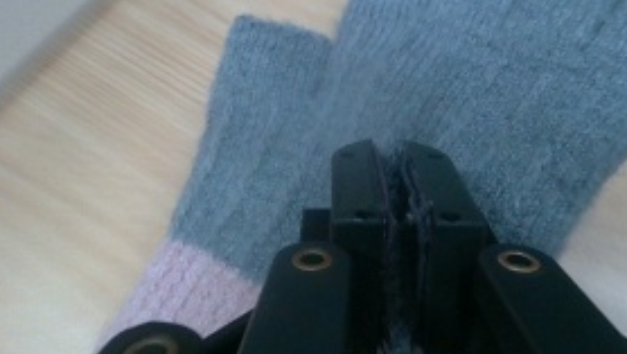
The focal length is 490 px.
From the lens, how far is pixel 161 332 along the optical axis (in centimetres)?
6.3

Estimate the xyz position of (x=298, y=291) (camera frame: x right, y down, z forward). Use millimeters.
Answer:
(-2, 15, 66)

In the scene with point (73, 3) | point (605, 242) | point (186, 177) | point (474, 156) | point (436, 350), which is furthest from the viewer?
point (73, 3)

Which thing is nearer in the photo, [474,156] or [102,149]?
[474,156]

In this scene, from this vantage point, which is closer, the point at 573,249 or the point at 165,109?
the point at 573,249

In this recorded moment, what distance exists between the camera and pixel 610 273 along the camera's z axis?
0.142m

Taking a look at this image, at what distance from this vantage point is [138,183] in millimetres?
167

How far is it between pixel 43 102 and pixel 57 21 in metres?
0.033

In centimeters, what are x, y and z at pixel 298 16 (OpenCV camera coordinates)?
(-0.6, -6.4, 19.3)

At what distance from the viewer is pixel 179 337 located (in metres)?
0.062

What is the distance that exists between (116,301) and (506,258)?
0.395 ft

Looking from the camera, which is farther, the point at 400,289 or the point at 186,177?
the point at 186,177

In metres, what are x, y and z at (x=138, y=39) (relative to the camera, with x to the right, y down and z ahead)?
(-0.068, -0.054, 0.194)

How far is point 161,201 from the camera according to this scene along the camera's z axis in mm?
163

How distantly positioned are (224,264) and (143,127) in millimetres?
68

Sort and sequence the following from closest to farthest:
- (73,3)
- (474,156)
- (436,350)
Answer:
1. (436,350)
2. (474,156)
3. (73,3)

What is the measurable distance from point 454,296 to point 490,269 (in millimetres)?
11

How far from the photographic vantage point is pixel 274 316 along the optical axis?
6.1 cm

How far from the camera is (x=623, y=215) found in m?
0.149

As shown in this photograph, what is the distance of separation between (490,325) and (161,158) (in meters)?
0.132

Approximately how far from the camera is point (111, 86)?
0.185 m

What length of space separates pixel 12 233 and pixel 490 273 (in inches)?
6.08

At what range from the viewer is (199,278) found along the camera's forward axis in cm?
13.7
